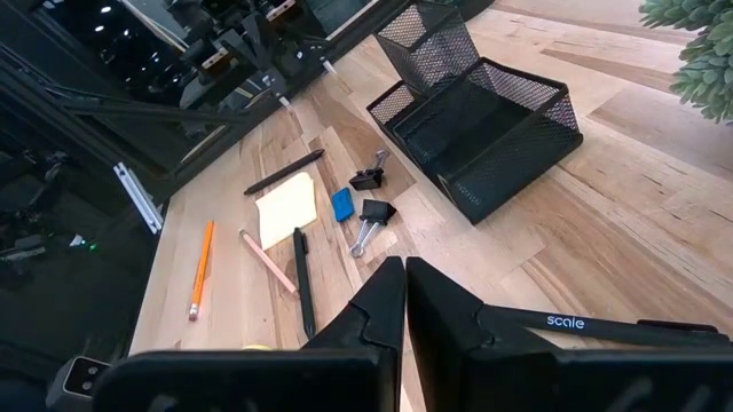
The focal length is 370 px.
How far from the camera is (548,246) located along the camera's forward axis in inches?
9.42

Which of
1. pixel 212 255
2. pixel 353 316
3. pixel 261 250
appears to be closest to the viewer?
pixel 353 316

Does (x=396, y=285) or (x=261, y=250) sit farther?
(x=261, y=250)

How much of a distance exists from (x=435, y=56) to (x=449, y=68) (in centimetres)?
1.7

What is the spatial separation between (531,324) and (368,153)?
27.6cm

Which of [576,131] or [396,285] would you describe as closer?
[396,285]

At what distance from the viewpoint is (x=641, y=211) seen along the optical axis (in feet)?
0.72

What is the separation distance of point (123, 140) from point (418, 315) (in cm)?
79.8

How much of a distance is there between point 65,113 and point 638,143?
0.80 m

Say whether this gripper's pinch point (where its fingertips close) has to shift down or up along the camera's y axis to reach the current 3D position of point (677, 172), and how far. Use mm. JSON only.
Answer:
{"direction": "up", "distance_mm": 40}

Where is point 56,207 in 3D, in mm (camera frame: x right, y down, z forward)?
(-724, 1, 841)

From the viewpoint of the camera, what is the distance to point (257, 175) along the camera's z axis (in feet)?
1.88

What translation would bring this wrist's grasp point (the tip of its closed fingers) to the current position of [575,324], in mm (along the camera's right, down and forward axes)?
(98, 44, 89)

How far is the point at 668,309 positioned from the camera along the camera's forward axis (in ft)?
0.60

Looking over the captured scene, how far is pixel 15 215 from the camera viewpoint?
0.83 metres

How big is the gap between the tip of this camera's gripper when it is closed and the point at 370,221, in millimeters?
239

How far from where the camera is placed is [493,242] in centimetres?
26.5

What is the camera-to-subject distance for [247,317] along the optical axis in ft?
1.20

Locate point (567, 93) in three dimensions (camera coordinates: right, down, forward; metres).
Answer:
(0.130, -0.076, 0.247)

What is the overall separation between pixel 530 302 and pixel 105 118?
2.464 ft

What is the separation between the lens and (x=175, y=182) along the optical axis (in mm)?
752

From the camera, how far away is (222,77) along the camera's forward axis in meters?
0.61

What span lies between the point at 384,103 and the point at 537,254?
25.6 cm

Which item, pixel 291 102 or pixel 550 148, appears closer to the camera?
pixel 550 148

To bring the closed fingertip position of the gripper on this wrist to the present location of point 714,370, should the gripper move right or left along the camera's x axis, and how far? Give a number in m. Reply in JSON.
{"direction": "right", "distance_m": 0.022}

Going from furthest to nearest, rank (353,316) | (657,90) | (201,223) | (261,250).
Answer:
(201,223), (261,250), (657,90), (353,316)

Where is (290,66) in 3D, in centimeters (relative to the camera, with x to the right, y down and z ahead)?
(-15.7, -26.6, 70.2)
